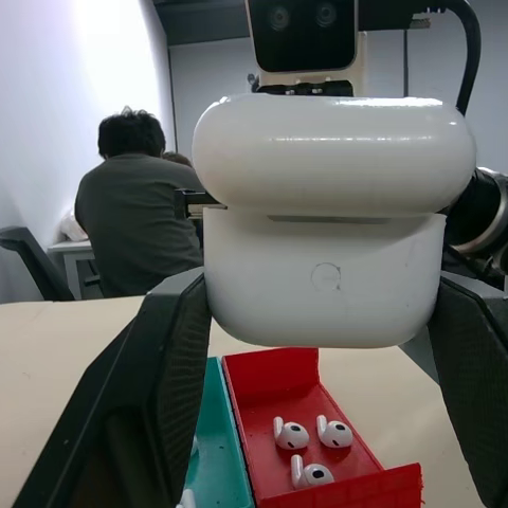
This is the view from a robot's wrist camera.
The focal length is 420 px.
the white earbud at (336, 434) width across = 25 mm.
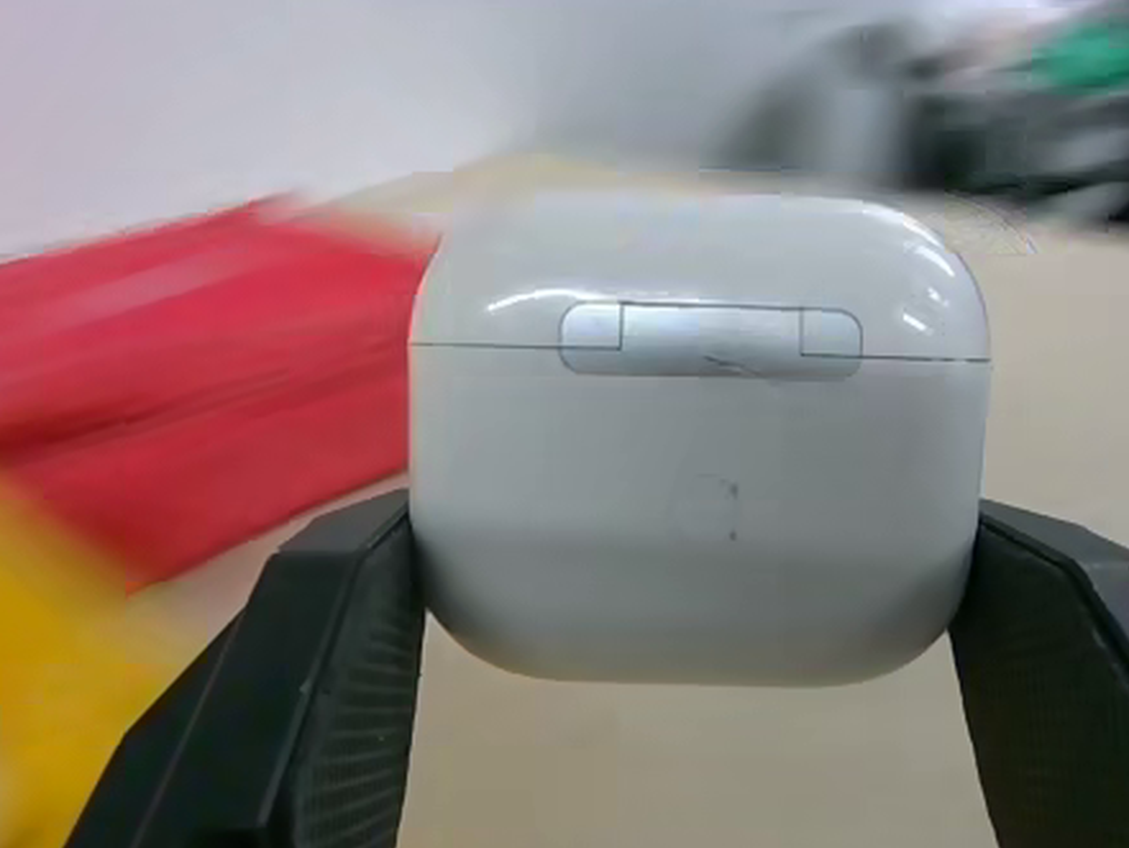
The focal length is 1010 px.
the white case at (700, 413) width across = 49 mm.
